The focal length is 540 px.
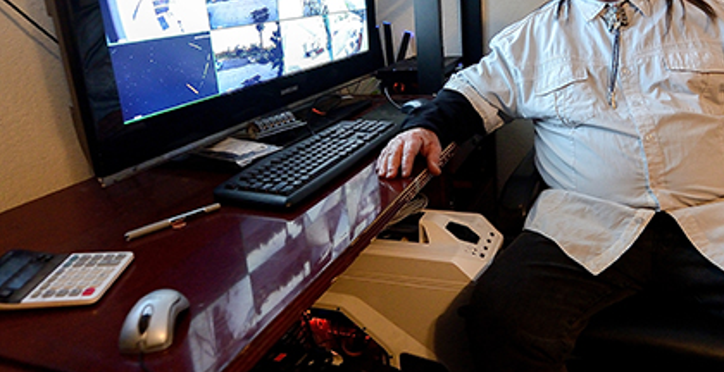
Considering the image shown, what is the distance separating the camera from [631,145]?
1.08m

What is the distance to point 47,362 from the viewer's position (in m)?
0.62

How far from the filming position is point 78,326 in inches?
26.7

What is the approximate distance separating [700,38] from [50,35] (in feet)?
4.43

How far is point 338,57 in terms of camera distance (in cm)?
148

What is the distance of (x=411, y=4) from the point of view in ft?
6.43

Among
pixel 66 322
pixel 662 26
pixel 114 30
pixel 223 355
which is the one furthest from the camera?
pixel 662 26

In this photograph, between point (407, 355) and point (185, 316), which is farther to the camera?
point (407, 355)

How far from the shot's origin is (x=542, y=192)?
1.20m

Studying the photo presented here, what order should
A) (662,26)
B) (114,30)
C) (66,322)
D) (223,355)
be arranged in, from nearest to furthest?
1. (223,355)
2. (66,322)
3. (114,30)
4. (662,26)

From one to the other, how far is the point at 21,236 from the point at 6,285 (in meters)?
0.21

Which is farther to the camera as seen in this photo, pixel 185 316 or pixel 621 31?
pixel 621 31

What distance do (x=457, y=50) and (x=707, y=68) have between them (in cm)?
104

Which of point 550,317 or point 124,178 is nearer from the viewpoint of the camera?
point 550,317

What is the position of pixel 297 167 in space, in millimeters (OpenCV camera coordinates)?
(-107, -36, 1016)

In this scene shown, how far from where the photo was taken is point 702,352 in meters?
0.80

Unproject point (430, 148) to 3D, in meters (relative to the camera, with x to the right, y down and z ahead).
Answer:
(0.14, -0.07, 1.07)

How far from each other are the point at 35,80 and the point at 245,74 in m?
0.38

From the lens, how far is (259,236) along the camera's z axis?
827 mm

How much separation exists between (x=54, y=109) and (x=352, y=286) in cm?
69

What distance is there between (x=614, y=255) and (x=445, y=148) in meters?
0.40

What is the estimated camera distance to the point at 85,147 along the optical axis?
0.93 m

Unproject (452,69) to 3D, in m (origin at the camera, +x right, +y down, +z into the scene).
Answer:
(0.31, -0.39, 1.74)
